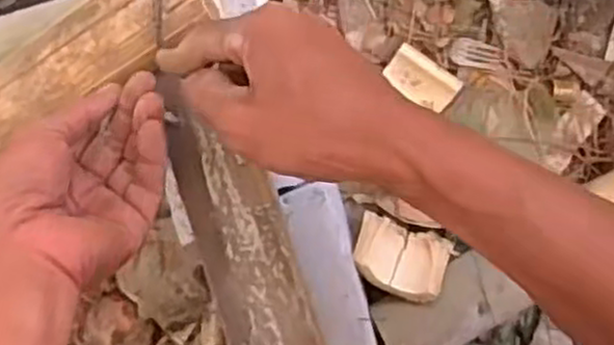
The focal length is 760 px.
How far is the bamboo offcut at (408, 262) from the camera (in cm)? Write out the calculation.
Opposite edges: (355, 245), (444, 275)
Real size: about 6.9 cm
Size in pixels = sqrt((444 - 355)^2 + (275 - 245)^2) = 94 px
Depth = focal length * real size / size in pixels = 760 * 6.9 / 94 = 55.8 cm
